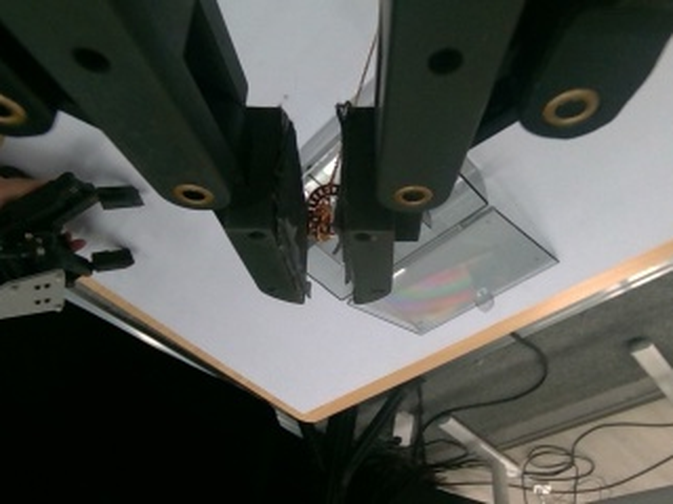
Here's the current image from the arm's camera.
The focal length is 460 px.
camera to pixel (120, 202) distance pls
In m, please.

approximately 0.46 m

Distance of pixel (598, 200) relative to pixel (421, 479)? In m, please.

approximately 1.87 m

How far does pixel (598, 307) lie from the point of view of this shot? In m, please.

approximately 1.30 m

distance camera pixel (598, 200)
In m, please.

approximately 0.40 m

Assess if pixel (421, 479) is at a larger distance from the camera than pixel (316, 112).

yep

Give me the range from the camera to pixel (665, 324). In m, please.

approximately 1.30 m

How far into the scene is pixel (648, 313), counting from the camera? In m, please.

approximately 1.28 m

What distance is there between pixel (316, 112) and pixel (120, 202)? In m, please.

approximately 0.22 m

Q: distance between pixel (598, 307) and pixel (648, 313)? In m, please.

approximately 0.15 m

